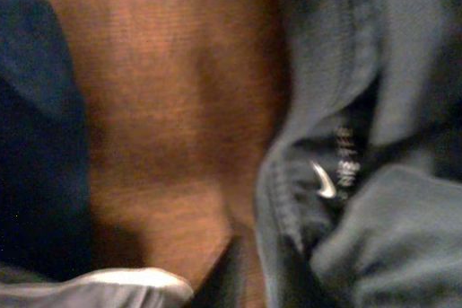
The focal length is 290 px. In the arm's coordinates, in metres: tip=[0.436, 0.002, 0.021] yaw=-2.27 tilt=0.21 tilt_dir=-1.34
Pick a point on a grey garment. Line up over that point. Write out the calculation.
Grey garment: pixel (433, 241)
Going straight down, the gripper lands at: (255, 219)
Gap right in the picture: about 0.076 m
Gap up in the picture: about -0.012 m
Picture right, in the arm's axes = (cos(yaw), sin(yaw)) = (cos(-2.27), sin(-2.27)) = (-0.644, -0.765)
Picture up, in the arm's axes = (-sin(yaw), cos(yaw)) = (0.765, -0.644)
Move = gap right * picture right + gap up * picture up = 0.076 * (-0.644, -0.765) + (-0.012) * (0.765, -0.644) = (-0.058, -0.050) m
Target = tip + move = (0.436, 0.002) + (-0.058, -0.050) = (0.378, -0.048) m
Length of the move = sqrt((-0.058)^2 + (-0.050)^2) = 0.077 m
Already lined up (within 0.02 m)? 0.077 >= 0.02, so no
